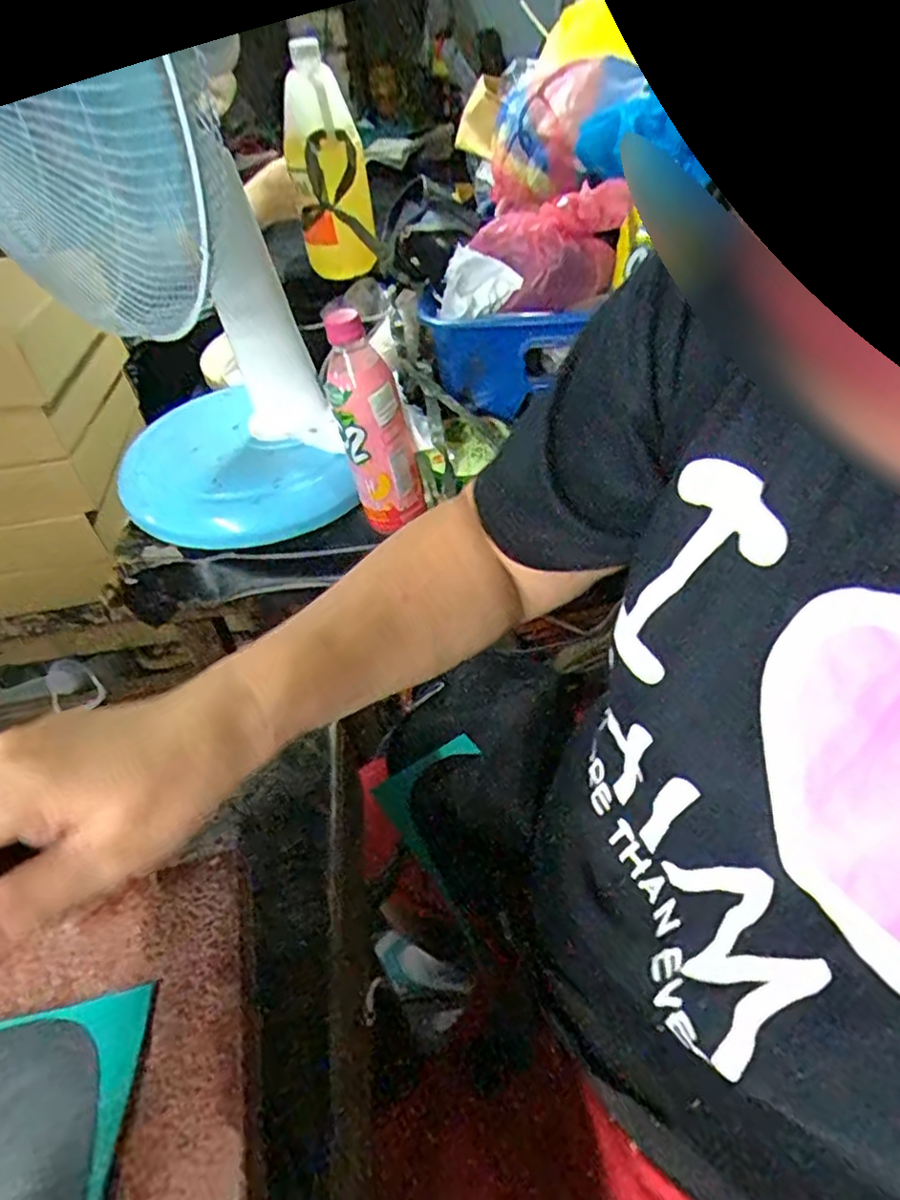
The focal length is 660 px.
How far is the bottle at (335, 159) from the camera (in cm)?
76.0
